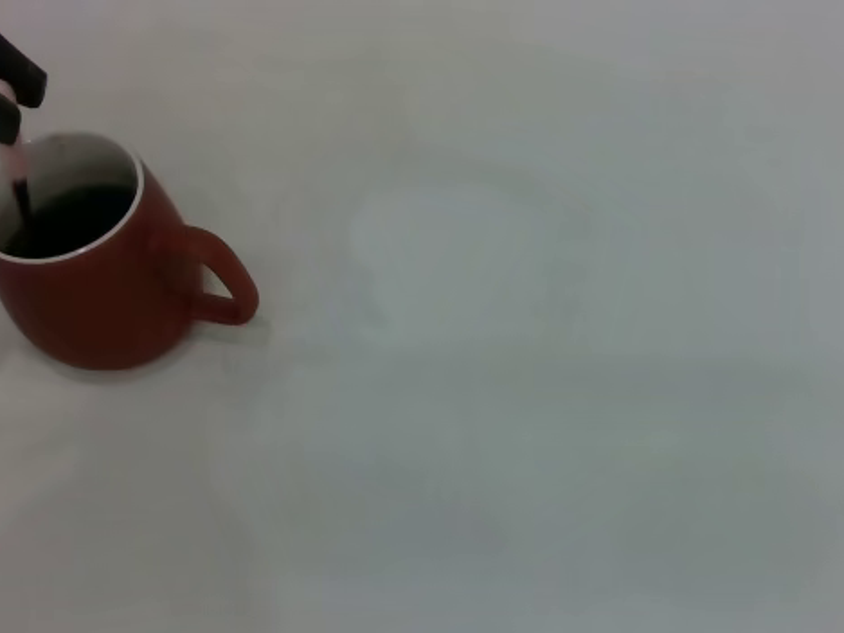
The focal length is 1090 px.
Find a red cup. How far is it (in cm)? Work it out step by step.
Position in the image: (108, 304)
Edge pixels: (28, 337), (167, 199)
Span in the image = √((167 − 28)² + (337 − 199)²) = 196 px
Real span ≈ 10.2 cm
Distance from the camera = focal length × real span ÷ span in the image = 1090 × 10.2 ÷ 196 = 56.7 cm
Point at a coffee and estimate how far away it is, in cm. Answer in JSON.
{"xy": [69, 223], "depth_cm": 57.2}
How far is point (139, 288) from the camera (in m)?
0.53
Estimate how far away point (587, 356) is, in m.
0.58
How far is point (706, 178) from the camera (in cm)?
63.8
